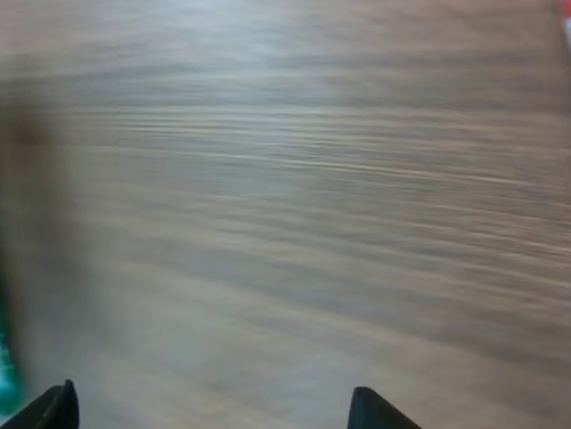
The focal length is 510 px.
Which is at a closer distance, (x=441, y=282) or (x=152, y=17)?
(x=441, y=282)

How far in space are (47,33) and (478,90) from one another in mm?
177

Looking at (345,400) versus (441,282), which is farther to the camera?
(345,400)

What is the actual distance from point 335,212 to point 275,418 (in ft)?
0.270

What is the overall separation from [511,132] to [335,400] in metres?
0.098

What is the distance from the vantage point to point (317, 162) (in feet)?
0.519

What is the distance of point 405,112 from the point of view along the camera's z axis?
0.143 m

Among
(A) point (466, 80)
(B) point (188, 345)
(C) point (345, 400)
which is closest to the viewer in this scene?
(A) point (466, 80)

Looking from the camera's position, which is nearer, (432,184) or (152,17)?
(432,184)

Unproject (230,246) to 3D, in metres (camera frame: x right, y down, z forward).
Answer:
(-0.020, 0.012, 0.180)

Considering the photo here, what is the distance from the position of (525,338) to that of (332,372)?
0.192 ft

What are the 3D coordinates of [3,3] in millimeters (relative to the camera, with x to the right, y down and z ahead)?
(-132, -99, 221)

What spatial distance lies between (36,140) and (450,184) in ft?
0.605

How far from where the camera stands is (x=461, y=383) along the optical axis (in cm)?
14.9

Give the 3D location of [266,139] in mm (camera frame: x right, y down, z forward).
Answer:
(-7, -24, 166)

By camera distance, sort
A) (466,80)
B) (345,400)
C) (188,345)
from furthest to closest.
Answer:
(188,345), (345,400), (466,80)

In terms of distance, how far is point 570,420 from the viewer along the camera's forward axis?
0.137m

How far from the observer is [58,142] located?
21.8 centimetres

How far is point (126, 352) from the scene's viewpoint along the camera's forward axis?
22.0 cm

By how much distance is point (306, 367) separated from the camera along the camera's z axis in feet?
0.569

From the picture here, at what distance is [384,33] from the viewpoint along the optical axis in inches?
5.59

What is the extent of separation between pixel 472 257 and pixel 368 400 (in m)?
0.067

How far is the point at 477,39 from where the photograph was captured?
0.132m
